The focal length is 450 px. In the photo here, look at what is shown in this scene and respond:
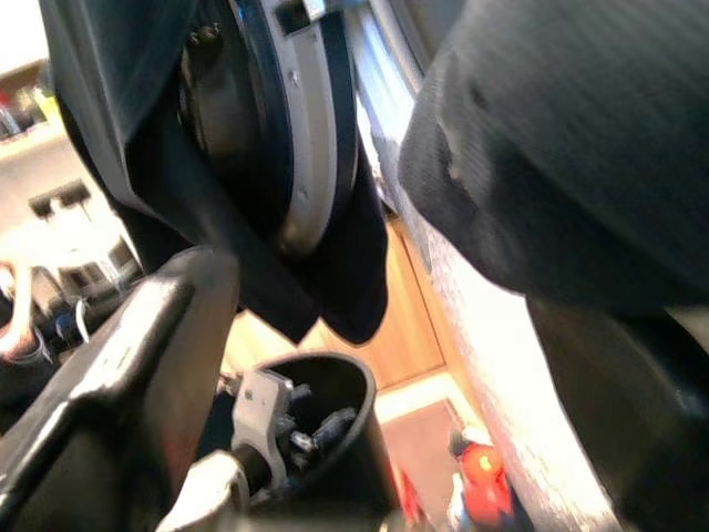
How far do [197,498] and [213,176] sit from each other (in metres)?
0.244

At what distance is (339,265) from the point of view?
404 millimetres

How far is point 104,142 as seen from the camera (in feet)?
1.051

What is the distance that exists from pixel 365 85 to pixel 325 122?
38mm

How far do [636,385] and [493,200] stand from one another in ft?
0.110

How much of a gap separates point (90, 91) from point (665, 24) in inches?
13.64

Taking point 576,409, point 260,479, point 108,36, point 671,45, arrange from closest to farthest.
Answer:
1. point 671,45
2. point 576,409
3. point 108,36
4. point 260,479

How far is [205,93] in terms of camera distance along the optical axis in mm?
314

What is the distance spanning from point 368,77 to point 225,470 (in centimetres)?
32.2

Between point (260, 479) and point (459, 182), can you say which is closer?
point (459, 182)

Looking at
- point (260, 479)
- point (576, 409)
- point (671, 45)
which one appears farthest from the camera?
point (260, 479)

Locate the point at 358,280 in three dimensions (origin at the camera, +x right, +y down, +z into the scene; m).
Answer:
(0.005, 0.017, 0.399)

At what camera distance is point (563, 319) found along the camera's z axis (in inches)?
2.91

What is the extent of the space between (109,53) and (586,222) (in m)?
0.312

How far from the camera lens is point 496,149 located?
0.066m

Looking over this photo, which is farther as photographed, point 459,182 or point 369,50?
point 369,50

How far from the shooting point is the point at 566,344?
3.00 inches

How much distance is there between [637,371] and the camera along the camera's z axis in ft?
0.208

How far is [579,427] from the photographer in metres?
0.079

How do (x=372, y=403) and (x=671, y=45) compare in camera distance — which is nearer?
(x=671, y=45)

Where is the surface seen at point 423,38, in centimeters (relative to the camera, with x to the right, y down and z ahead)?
(3.9, -12.4, 24.7)

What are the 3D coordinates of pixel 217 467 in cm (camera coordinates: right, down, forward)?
(-11.1, 16.8, 36.9)

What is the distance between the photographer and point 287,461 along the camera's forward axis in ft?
1.312
